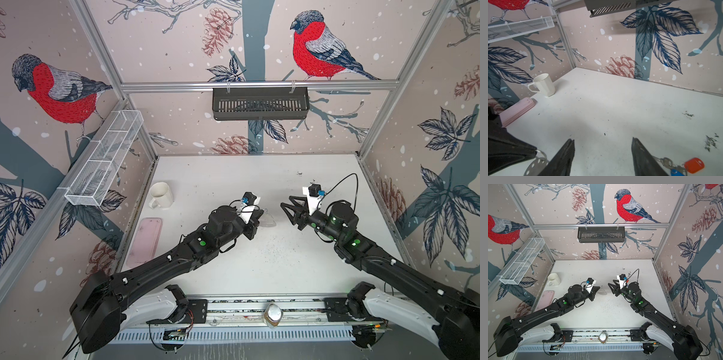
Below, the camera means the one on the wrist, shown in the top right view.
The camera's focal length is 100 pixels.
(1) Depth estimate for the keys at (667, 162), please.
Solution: Roughly 0.270 m.
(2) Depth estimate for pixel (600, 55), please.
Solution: Roughly 0.693 m.
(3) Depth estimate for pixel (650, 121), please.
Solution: Roughly 0.367 m.
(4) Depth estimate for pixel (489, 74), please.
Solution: Roughly 0.500 m.
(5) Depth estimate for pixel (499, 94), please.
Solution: Roughly 0.546 m.
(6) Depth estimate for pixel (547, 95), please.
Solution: Roughly 0.576 m.
